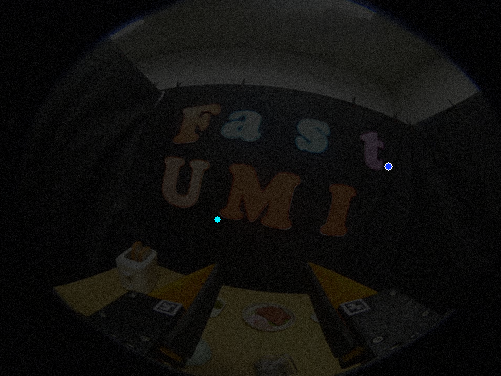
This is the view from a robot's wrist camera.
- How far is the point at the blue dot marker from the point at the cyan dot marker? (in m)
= 1.071
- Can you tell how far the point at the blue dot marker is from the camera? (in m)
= 0.796
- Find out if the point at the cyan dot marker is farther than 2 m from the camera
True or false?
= False.
